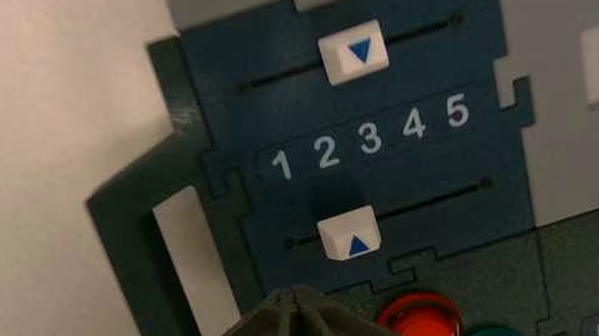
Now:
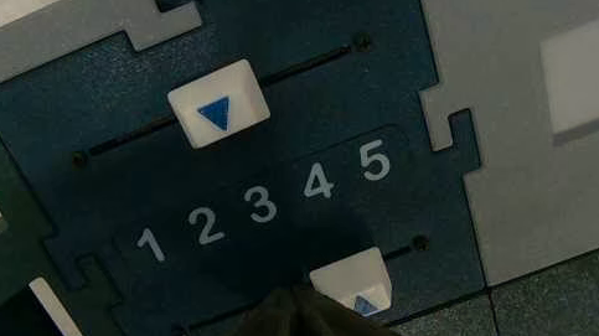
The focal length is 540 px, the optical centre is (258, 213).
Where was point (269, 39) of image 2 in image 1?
[391, 11]
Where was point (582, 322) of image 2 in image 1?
out of view
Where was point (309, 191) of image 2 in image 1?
[407, 130]
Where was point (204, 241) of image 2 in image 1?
[323, 165]
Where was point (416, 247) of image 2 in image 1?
[481, 186]
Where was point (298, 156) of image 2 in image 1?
[402, 101]
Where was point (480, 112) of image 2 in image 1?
[535, 80]
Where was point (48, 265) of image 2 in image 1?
[201, 175]
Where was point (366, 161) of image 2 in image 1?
[451, 110]
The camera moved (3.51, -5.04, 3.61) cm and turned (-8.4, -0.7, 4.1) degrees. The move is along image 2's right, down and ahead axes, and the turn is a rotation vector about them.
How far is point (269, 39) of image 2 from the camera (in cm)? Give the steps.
Match in image 1: (391, 11)
Lens distortion: small
Without the rotation = (391, 11) rotated by (8.4, 0.7, -4.1) degrees = (389, -96)
Disparity in y = -96 − 39 = -135 px
Pixels from centre = -96 − 213 = -309 px
Depth = (focal length × move down − pixels from centre × move ahead) / disparity = (540 × (-5.04) − (-309) × 3.61) / (-135) = (-2721.6 − (-1115.49)) / (-135) = -1606.11 / (-135) = 11.9 cm
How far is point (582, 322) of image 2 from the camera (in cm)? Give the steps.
Match in image 1: out of view, so can't triangulate
Depth ≈ 15.7 cm
